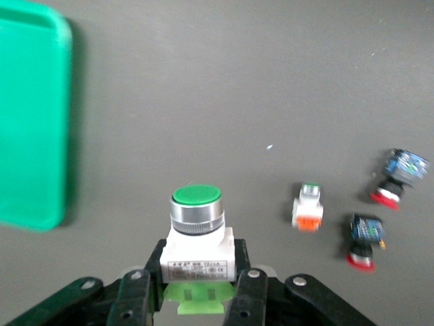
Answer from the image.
<question>How far off is pixel (x=304, y=135) from whoever took this picture?</question>
<answer>36.9 cm</answer>
<question>How far off is the green-capped button at (x=195, y=234) from whoever took this picture?</question>
<answer>12.6 cm</answer>
<question>How far off is pixel (x=313, y=303) from whoever took this picture?</question>
<answer>9.4 cm</answer>
<question>How far off is pixel (x=389, y=272) from whoever took this picture?</question>
<answer>40.4 cm</answer>
